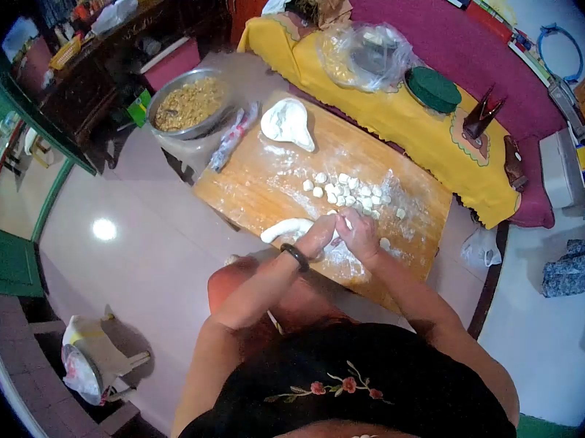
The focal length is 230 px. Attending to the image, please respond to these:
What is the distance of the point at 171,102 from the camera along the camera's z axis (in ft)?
1.84

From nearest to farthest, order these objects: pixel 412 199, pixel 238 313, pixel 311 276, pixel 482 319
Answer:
pixel 238 313, pixel 311 276, pixel 412 199, pixel 482 319

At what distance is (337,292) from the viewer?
1.643 feet

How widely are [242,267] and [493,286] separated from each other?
1418 millimetres

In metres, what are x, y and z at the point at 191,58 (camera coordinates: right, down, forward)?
(-0.742, -1.146, 1.200)

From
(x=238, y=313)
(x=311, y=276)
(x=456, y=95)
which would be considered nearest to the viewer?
(x=238, y=313)

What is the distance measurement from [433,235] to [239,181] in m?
0.58

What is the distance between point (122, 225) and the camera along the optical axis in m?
1.05

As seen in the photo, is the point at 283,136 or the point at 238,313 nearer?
the point at 238,313

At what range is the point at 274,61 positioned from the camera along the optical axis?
0.87 metres

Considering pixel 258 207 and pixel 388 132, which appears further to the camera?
pixel 388 132

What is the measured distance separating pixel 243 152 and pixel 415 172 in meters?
0.52

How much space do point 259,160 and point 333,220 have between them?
0.29 meters

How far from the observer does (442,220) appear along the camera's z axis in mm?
591

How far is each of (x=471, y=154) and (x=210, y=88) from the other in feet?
3.50

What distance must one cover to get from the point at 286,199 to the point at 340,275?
237 millimetres

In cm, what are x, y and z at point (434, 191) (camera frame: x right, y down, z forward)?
(45.3, -9.0, 61.6)

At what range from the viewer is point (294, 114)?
575mm

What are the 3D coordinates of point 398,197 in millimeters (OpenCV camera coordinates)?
(304, -61, 601)

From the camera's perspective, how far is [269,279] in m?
0.39

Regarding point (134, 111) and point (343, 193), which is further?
point (134, 111)

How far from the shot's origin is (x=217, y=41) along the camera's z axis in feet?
3.84

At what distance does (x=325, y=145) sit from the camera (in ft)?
2.04
